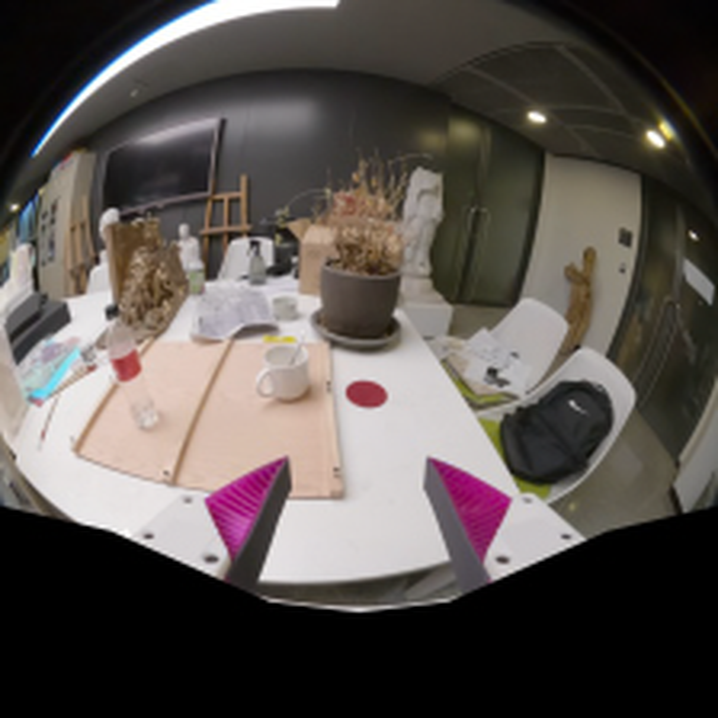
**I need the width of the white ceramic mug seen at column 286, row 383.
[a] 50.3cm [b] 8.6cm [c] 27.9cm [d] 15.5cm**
b

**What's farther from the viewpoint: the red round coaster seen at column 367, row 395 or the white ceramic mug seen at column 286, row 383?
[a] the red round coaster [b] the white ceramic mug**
a

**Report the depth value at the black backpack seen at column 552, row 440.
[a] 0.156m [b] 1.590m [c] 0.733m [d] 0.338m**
c

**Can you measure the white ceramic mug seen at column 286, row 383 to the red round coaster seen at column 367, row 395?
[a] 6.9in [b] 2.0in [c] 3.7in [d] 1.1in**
a

